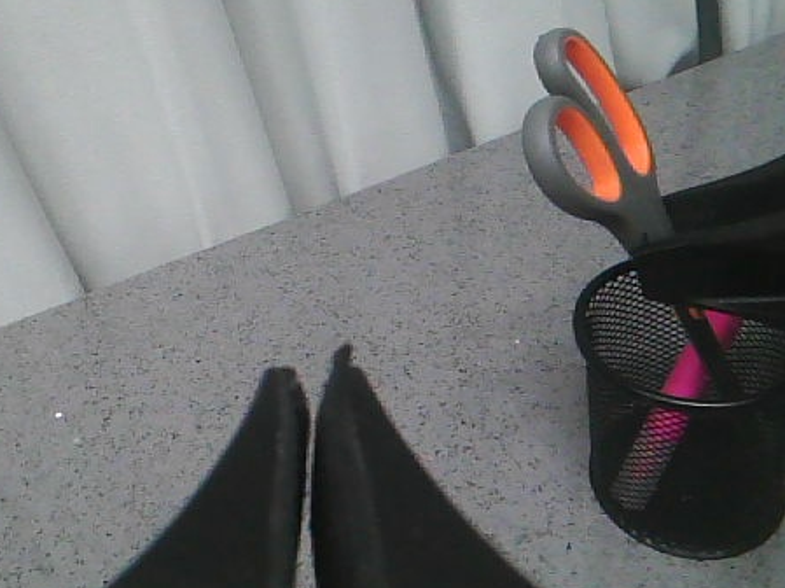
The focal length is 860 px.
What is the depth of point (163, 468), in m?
0.461
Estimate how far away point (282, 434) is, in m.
0.091
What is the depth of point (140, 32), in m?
0.518
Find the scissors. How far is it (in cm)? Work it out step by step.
Position in the image: (588, 109)
Edges: (536, 46), (637, 248)
Apparent span = sqrt((637 - 536)**2 + (248 - 46)**2) = 226 px
Real span ~ 8.0 cm
Depth = focal length * real span / apparent span = 860 * 8.0 / 226 = 30.4 cm
